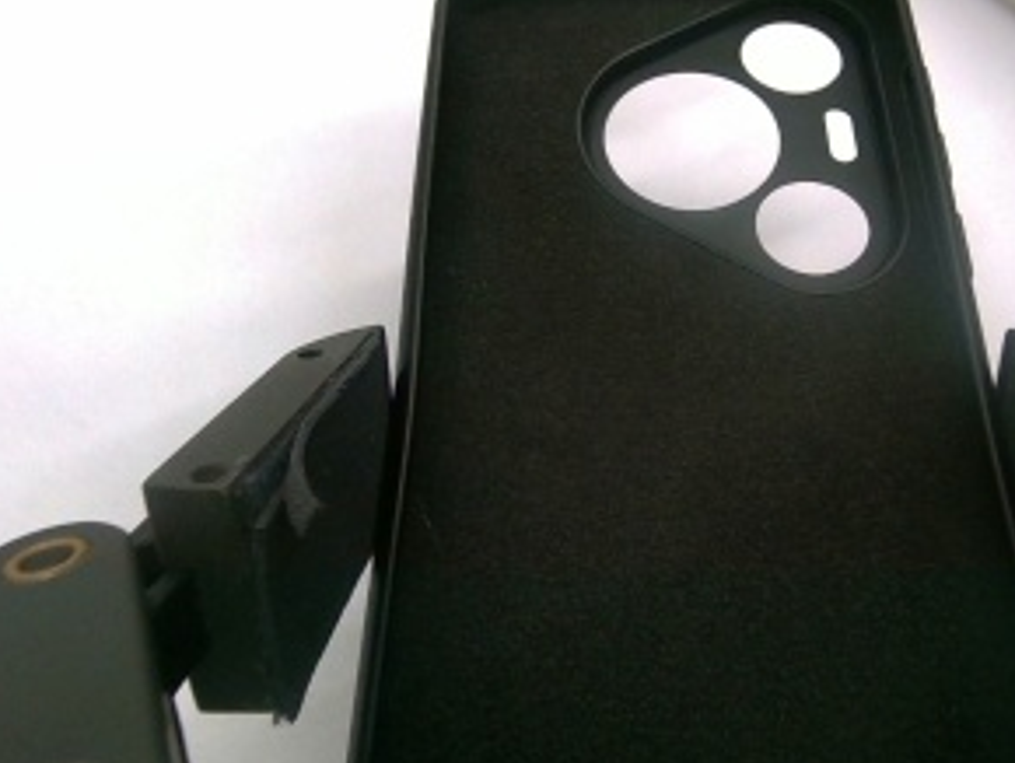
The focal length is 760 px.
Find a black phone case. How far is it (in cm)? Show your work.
Location: (708, 586)
Endpoints: (404, 360), (985, 360)
Size in pixels = 985 - 404 = 581 px
Real size ≈ 7.2 cm
Distance from the camera = focal length · real size / size in pixels = 760 · 7.2 / 581 = 9.4 cm
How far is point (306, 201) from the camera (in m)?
0.175
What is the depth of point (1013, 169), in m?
0.201
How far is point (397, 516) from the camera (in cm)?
8.9
